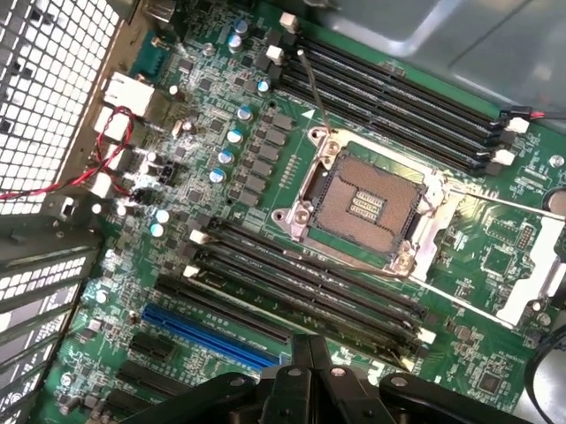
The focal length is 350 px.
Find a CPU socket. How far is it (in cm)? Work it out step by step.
Position in the image: (367, 199)
Endpoints: (342, 261), (392, 149)
Size in pixels = sqrt((392 - 342)**2 + (261 - 149)**2) = 123 px
Actual size ~ 7.7 cm
Distance = focal length * actual size / size in pixels = 350 * 7.7 / 123 = 21.9 cm
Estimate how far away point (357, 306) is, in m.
0.216
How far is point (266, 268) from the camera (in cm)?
22.0
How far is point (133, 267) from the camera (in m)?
0.221
